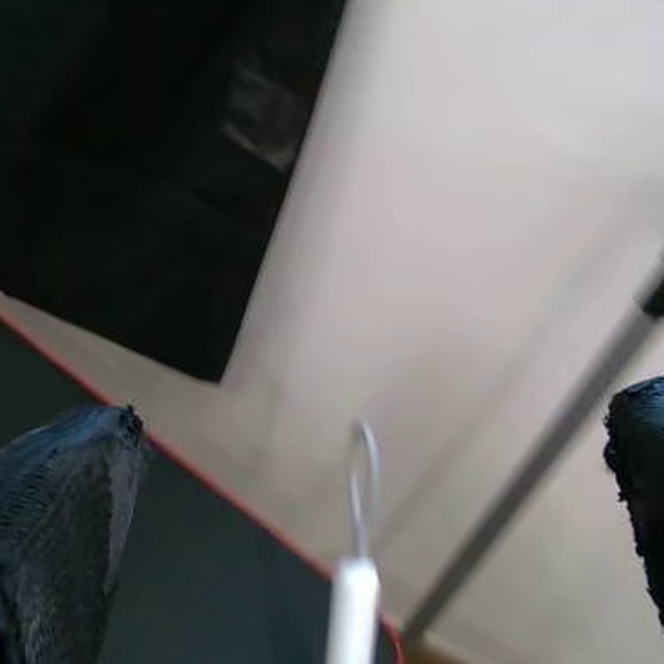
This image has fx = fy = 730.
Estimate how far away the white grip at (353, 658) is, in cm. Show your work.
Physical size ≈ 2.6 cm
Endpoints: (327, 656), (374, 660)
Apparent size = √((374 − 327)² + (660 − 656)²) = 47 px
Depth = focal length × physical size ÷ apparent size = 730 × 2.6 ÷ 47 = 40.4 cm
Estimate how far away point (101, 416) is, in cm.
9.4
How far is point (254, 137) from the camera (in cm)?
60.6
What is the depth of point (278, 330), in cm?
78.8
